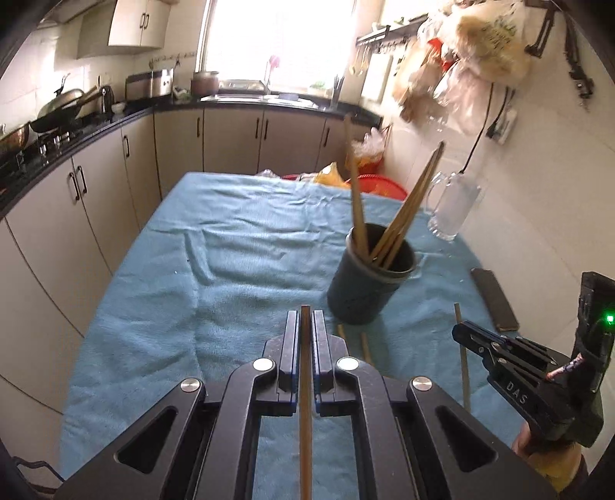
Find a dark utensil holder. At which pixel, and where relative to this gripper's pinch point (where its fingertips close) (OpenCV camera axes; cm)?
(371, 283), offset (6.6, -0.8, 9.9)

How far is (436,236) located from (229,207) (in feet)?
1.50

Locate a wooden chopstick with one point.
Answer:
(306, 385)

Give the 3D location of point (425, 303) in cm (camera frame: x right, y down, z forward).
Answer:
(18.6, 7.3, 33.1)

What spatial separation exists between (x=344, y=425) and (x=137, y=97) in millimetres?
1739

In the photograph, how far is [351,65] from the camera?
130.9cm

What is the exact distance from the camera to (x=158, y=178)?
1371 millimetres

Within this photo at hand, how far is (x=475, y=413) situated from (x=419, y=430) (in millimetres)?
282

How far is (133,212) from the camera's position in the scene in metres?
1.13

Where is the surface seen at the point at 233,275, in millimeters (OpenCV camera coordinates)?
(-96, 26, 303)

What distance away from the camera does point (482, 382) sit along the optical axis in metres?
0.23

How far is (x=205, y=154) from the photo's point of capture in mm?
1312

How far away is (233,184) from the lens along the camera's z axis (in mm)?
481

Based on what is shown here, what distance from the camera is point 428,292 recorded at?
35.2cm

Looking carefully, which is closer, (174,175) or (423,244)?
(423,244)

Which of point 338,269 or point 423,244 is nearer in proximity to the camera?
point 338,269

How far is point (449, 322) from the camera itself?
31.0cm

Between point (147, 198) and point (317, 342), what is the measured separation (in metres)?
1.63

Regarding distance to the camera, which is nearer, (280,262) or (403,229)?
(403,229)
